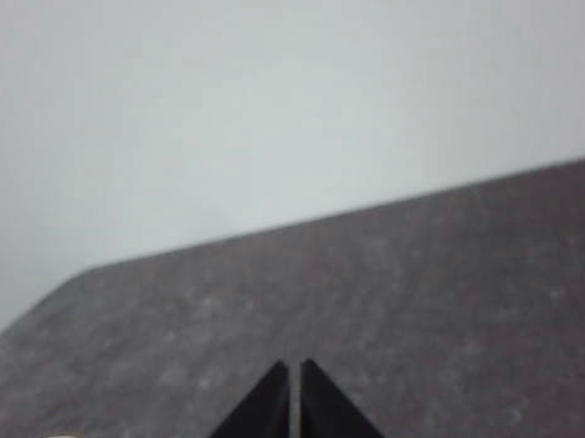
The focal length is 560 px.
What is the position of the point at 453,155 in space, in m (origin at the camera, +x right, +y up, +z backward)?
(0.207, 0.081, -0.724)

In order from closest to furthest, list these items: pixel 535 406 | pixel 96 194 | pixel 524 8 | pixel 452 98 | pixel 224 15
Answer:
pixel 535 406, pixel 524 8, pixel 452 98, pixel 224 15, pixel 96 194

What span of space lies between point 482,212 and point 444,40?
20.5 cm

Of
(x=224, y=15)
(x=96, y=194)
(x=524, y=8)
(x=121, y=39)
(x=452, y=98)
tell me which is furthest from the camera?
(x=96, y=194)

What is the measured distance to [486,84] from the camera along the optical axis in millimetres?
670

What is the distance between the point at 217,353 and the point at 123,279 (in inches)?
15.73

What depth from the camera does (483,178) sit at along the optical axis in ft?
2.373

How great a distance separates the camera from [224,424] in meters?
0.092

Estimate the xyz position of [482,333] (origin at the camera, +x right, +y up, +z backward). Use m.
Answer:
(0.154, -0.093, -0.452)

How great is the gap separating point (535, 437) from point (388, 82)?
47.7cm

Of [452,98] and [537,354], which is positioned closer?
[537,354]

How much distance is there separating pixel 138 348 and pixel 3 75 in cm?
51.7

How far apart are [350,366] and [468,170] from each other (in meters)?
0.360

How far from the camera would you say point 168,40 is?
777 millimetres

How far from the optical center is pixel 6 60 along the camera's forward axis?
0.876 m

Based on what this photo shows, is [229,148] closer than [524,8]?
No

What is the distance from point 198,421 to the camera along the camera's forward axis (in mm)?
489

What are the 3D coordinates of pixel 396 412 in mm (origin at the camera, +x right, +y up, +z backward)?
(77, -142, -406)

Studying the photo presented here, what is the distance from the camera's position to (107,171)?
0.927 metres

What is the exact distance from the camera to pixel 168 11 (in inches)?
29.87

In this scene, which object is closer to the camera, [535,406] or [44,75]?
[535,406]

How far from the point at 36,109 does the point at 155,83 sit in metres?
0.230

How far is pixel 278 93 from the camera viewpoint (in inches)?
30.06
